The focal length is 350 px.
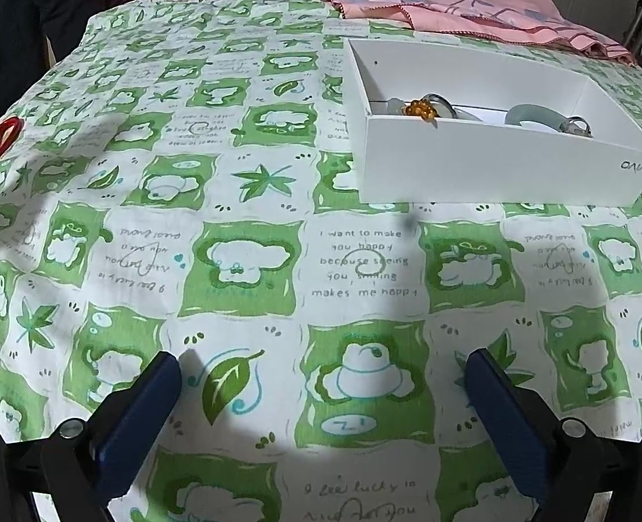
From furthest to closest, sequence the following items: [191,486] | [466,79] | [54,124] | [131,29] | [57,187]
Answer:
[131,29], [54,124], [466,79], [57,187], [191,486]

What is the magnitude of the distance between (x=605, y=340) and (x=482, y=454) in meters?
0.078

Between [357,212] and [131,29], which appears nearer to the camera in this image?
[357,212]

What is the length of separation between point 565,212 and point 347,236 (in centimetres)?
12.2

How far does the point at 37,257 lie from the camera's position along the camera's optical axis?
13.7 cm

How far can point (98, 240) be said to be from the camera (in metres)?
0.142

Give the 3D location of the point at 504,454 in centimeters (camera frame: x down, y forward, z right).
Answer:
(5.3, 7.5, 5.0)

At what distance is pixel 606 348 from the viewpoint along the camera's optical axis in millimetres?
109

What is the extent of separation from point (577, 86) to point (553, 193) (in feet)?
0.388

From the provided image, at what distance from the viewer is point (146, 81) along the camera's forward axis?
9.76 inches

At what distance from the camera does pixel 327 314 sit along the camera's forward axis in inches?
4.89

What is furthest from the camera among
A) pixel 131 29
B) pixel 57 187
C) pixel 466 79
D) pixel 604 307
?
pixel 131 29

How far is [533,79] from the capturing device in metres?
0.185

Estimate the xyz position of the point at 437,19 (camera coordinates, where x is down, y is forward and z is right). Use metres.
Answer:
(-0.255, 0.291, 0.123)

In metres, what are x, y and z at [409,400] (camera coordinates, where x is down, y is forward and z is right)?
(0.045, 0.106, 0.029)

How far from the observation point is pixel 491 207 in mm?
156

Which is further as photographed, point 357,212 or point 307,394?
point 357,212

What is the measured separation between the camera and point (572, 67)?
0.287 meters

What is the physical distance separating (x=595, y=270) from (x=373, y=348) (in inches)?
4.69

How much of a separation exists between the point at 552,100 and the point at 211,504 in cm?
29.9

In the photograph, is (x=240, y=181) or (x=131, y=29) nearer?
(x=240, y=181)

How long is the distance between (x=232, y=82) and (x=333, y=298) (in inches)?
7.46

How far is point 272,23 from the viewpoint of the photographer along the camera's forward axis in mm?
317
